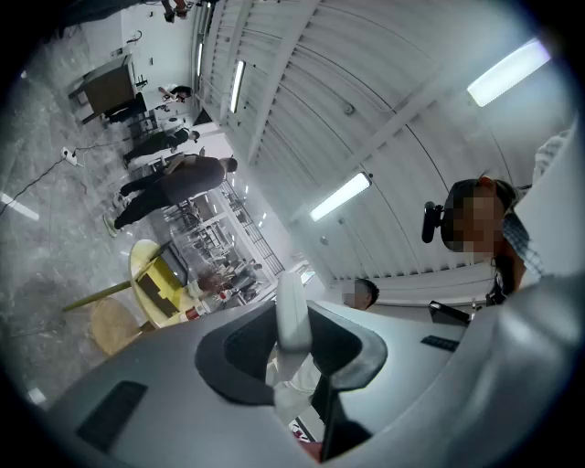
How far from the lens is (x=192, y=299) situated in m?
0.681

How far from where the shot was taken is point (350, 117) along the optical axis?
4.060ft

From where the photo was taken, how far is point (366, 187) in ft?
4.226

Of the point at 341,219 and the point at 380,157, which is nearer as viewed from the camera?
the point at 380,157

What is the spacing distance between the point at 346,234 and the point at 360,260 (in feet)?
1.785

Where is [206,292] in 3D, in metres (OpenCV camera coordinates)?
(-0.498, 0.348, 0.720)

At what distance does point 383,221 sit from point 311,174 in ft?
4.353

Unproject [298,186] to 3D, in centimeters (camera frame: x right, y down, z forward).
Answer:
(16.2, -91.1, 256.5)

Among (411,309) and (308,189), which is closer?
(411,309)

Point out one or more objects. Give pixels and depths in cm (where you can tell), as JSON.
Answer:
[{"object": "remote", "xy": [292, 311]}, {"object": "box", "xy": [164, 285], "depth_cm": 45.6}]

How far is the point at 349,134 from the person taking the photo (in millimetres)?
1372

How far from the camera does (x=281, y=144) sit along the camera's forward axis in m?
2.304

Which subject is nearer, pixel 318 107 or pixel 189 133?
pixel 318 107

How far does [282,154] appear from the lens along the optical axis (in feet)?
7.879

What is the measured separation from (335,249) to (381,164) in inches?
67.42

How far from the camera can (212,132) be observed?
2.940m

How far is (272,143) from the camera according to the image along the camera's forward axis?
96.38 inches

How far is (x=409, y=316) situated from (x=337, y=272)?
1675mm
